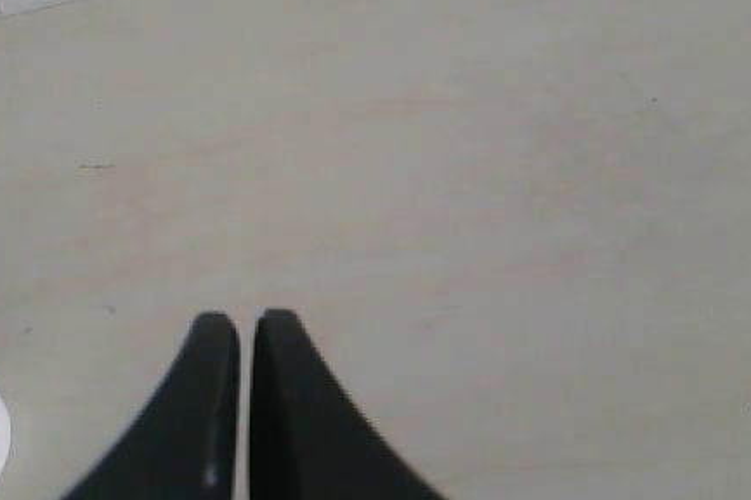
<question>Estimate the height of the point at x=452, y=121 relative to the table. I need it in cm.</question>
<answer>around 0.0 cm</answer>
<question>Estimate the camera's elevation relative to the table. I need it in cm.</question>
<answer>around 26.4 cm</answer>
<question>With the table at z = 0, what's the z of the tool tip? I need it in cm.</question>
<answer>around 17.1 cm</answer>
